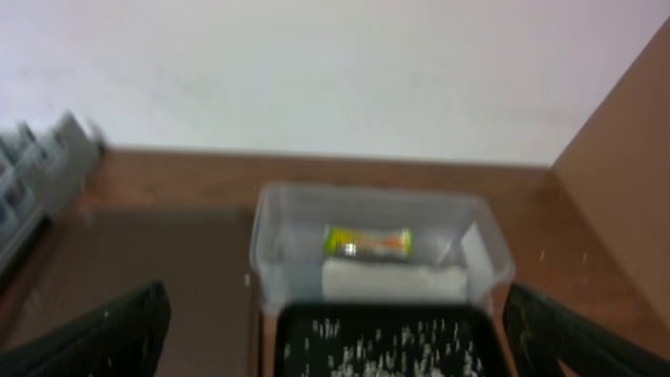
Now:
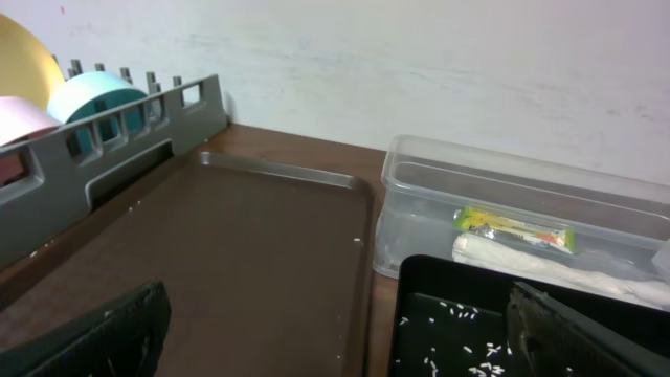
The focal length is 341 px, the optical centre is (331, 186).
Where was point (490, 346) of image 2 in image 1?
[345, 348]
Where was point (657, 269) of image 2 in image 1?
[463, 252]
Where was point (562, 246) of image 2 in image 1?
[402, 248]
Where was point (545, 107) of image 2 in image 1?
[396, 104]
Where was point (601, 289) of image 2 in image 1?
[421, 281]
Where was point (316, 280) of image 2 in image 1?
[218, 331]
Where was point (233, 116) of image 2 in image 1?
[104, 139]
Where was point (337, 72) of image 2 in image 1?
[201, 92]
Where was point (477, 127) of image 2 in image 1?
[343, 125]
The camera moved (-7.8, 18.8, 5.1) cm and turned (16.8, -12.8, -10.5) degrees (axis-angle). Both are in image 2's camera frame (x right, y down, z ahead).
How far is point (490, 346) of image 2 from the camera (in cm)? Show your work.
Match in image 1: (345, 348)
Lens distortion: small
Corrected for the turn = (345, 348) rotated by (-16.8, 12.8, 10.5) degrees = (387, 510)
Parallax in y = 510 - 346 = 164 px
Pixels from centre = 510 - 186 = 324 px
Depth = (focal length × move down - pixels from centre × move ahead) / parallax = (341 × 18.8 - 324 × 5.1) / 164 = (6410.8 - 1652.4) / 164 = 4758.4 / 164 = 29.0 cm
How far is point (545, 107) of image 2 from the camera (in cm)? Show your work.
Match in image 1: (396, 104)
Lens distortion: small
Corrected for the turn = (396, 104) rotated by (-16.8, 12.8, 10.5) degrees = (483, 224)
Parallax in y = 224 - 107 = 117 px
Pixels from centre = 224 - 186 = 38 px
Depth = (focal length × move down - pixels from centre × move ahead) / parallax = (341 × 18.8 - 38 × 5.1) / 117 = (6410.8 - 193.8) / 117 = 6217 / 117 = 53.1 cm
